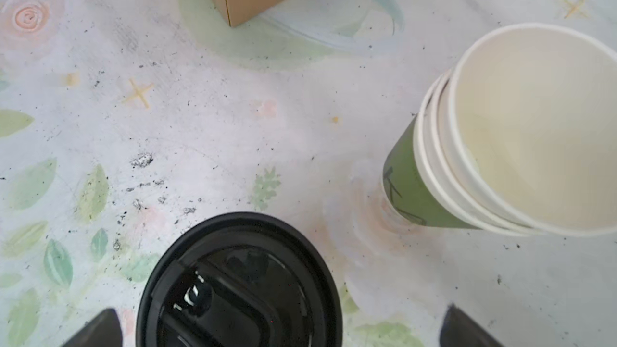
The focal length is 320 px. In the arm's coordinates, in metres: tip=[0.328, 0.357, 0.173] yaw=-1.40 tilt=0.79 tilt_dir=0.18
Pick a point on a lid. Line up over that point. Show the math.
Lid: pixel (239, 338)
Going straight down, the gripper lands at: (277, 307)
Offset right in the image ≈ -0.015 m
Offset up in the image ≈ -0.010 m
Image right, in the arm's axes = (cos(yaw), sin(yaw)) = (cos(-1.40), sin(-1.40)) = (0.170, -0.985)
Image up, in the arm's axes = (-sin(yaw), cos(yaw)) = (0.985, 0.170)
Move = offset right · image right + offset up · image up = -0.015 · (0.170, -0.985) + (-0.010) · (0.985, 0.170) = (-0.012, 0.013) m
Goal = tip + move = (0.328, 0.357) + (-0.012, 0.013) = (0.316, 0.370) m
Distance to move = √((-0.012)² + 0.013²) = 0.018 m
Lined up already (within 0.02 m)? 0.018 < 0.02, so yes
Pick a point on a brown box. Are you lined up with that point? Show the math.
Brown box: pixel (242, 1)
Going straight down, the gripper lands at: (277, 307)
Offset right in the image ≈ -0.030 m
Offset up in the image ≈ 0.218 m
Image right, in the arm's axes = (cos(yaw), sin(yaw)) = (cos(-1.40), sin(-1.40)) = (0.170, -0.985)
Image up, in the arm's axes = (-sin(yaw), cos(yaw)) = (0.985, 0.170)
Move = offset right · image right + offset up · image up = -0.030 · (0.170, -0.985) + 0.218 · (0.985, 0.170) = (0.210, 0.067) m
Goal = tip + move = (0.328, 0.357) + (0.210, 0.067) = (0.538, 0.424) m
Distance to move = √(0.210² + 0.067²) = 0.220 m
Lined up (within 0.02 m)? 0.220 ≥ 0.02, so no
